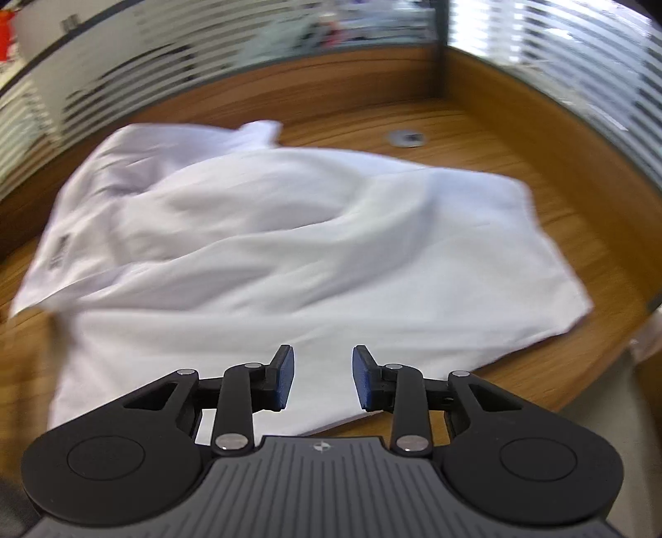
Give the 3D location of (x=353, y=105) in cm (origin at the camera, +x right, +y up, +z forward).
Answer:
(6.1, 32.2, 48.8)

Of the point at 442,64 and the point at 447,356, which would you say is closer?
the point at 447,356

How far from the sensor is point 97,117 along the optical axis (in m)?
0.378

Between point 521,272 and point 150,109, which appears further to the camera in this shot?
point 150,109

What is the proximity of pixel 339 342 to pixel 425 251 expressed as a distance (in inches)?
4.89

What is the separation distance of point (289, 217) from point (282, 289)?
0.267 ft

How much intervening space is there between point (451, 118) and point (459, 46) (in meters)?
0.164

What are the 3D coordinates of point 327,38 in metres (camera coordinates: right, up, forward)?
(0.014, 0.439, 0.420)

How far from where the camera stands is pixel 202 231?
309mm

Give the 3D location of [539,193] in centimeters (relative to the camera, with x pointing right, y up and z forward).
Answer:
(29.8, 12.4, 32.7)

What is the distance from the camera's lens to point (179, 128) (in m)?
0.385

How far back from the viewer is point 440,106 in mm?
477

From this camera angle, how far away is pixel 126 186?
0.345 meters

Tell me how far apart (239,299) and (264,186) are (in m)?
0.129

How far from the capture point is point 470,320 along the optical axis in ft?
0.809

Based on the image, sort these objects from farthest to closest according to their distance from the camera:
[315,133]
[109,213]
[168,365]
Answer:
1. [315,133]
2. [109,213]
3. [168,365]

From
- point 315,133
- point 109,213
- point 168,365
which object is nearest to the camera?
point 168,365

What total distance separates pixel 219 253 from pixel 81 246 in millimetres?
222

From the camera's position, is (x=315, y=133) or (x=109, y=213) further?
(x=315, y=133)

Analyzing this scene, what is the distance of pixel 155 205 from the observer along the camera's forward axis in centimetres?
32.7

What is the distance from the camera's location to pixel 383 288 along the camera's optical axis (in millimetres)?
272

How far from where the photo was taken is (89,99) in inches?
13.89

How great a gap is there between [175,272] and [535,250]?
0.366 meters
